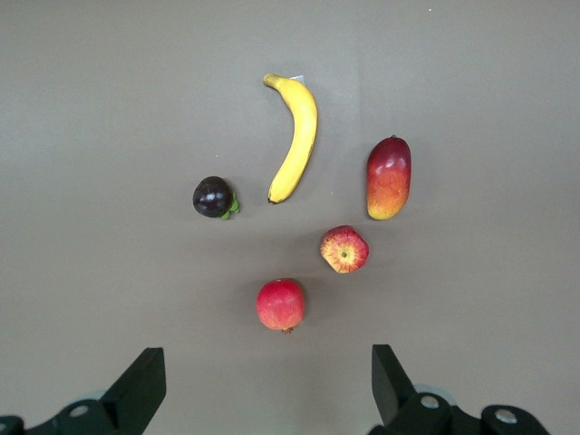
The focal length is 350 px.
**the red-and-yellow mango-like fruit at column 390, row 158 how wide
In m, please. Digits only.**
0.059

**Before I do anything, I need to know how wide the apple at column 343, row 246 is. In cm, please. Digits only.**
7.2

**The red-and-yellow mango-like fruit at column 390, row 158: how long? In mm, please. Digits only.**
115

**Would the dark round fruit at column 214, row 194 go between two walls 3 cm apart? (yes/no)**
No.

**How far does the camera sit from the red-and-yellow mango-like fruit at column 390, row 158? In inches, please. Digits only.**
19.1

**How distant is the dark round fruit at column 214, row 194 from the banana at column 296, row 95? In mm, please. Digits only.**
185

